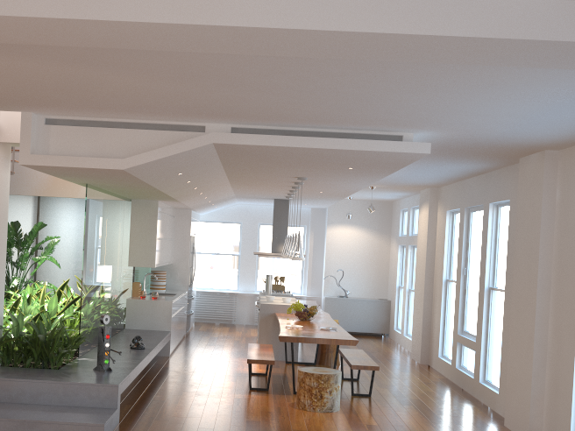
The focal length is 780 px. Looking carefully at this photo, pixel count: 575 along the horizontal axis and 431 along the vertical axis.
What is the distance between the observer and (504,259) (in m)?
9.06

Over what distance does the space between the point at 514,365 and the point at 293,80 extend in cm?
436

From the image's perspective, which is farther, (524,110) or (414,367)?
(414,367)

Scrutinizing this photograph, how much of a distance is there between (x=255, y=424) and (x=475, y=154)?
3.42m

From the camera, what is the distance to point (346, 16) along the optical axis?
337cm

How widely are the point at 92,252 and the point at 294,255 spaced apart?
2357mm

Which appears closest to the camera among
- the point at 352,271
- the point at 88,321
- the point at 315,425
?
the point at 315,425

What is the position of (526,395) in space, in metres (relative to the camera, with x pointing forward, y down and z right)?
(7.37, 1.69, 2.23)

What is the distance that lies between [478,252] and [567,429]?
3.55 m

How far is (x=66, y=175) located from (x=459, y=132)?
3637 millimetres

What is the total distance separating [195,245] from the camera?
15.1 m

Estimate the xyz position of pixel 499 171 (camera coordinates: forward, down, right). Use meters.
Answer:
(9.10, -0.50, 2.41)

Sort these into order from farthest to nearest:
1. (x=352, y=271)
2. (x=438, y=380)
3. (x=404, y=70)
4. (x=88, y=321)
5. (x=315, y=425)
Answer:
(x=352, y=271)
(x=438, y=380)
(x=88, y=321)
(x=315, y=425)
(x=404, y=70)

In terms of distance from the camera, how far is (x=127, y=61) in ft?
14.6

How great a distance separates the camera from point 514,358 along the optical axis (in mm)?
7756

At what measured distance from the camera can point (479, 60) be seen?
12.5 feet

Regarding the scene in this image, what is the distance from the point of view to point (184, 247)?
13726mm

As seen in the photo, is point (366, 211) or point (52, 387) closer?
point (52, 387)

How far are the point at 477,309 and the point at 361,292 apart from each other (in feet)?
20.0

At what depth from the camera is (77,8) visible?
3327 mm

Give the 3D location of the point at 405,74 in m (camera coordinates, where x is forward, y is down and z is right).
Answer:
(4.49, -0.80, 0.66)

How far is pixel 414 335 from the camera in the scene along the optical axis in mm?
12521
